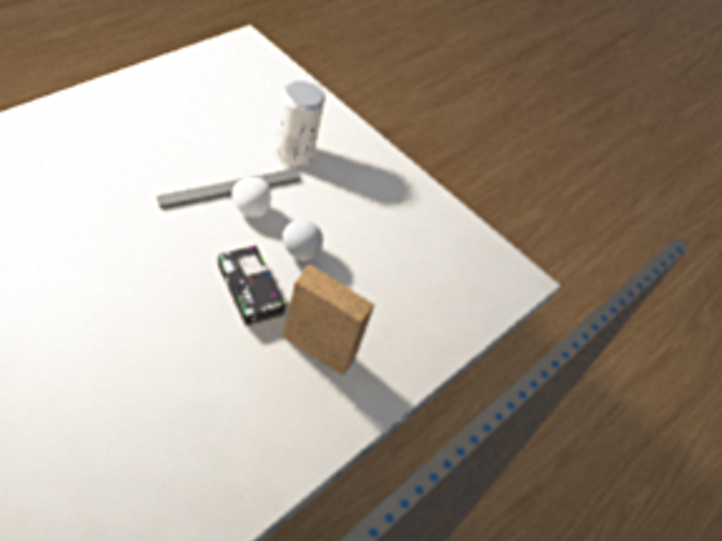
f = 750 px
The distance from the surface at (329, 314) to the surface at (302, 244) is 16.5 centimeters.
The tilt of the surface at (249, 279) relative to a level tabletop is 1°.
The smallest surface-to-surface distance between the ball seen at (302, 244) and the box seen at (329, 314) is 9.1 centimeters.
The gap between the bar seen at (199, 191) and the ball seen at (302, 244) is 10.4 centimeters.
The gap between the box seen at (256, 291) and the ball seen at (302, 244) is 3.6 centimeters.
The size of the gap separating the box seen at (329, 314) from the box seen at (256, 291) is 1.8 centimeters.
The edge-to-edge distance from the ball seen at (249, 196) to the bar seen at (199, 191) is 1.3 centimeters.
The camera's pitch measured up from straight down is 40°.
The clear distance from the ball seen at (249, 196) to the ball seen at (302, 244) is 4.5 centimeters.
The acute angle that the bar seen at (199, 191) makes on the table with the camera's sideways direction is 26°.
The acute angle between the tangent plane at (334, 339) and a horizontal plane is 90°.
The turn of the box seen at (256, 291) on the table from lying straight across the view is 64°.
